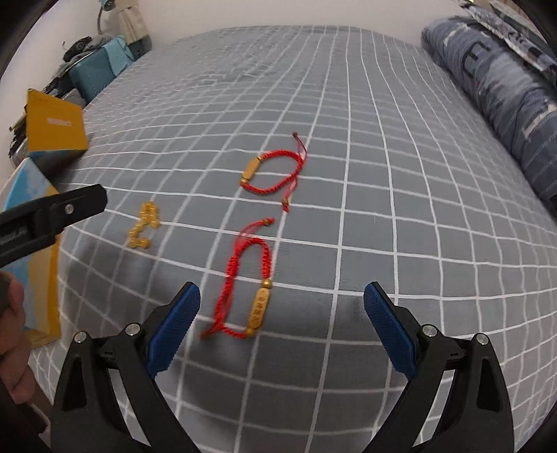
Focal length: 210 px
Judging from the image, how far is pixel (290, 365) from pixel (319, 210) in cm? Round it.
13 cm
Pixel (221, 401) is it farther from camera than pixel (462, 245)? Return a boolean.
false
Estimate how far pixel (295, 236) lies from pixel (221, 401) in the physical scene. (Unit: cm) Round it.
14 cm
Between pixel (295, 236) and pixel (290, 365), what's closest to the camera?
pixel (290, 365)
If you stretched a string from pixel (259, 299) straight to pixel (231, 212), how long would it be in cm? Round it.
8 cm
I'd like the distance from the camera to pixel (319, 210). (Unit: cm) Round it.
19 cm
